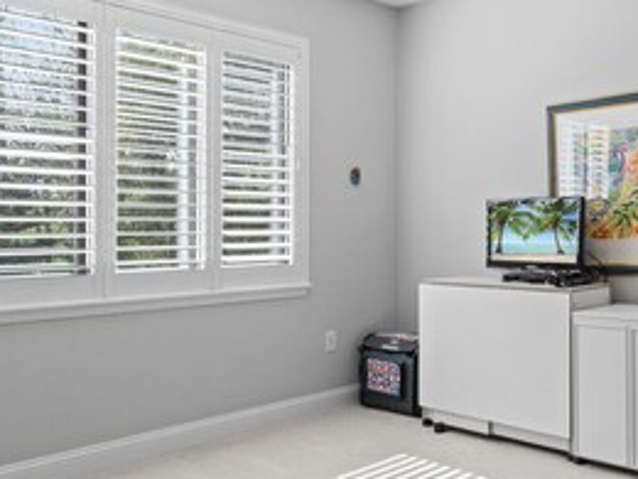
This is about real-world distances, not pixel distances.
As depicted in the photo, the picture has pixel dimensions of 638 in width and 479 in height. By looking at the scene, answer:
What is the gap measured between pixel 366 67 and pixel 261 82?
87 centimetres

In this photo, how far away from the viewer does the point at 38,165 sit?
3477 millimetres

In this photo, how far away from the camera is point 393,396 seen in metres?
4.42

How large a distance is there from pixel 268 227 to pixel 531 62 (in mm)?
1833

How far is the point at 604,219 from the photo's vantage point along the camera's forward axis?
12.3ft

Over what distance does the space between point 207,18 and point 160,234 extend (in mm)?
1189

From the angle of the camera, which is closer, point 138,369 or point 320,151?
point 138,369

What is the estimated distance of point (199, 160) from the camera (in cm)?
400

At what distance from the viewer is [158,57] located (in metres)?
3.85

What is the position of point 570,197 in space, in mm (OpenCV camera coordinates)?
(1374, -226, 3748)

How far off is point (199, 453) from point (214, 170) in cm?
148

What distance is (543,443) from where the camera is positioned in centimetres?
356

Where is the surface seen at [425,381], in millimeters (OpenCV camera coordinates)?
(636, 829, 4155)

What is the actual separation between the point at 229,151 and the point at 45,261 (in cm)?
113

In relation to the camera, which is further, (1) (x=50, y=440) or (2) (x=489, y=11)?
(2) (x=489, y=11)

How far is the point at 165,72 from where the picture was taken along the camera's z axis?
387 centimetres

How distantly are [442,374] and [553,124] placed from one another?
157 centimetres

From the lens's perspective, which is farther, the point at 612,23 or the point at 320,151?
the point at 320,151

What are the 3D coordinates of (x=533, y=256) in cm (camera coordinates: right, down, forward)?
(120, 10, 387)

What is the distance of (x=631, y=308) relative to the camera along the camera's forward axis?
3.46 meters

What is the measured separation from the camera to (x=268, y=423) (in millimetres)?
4258
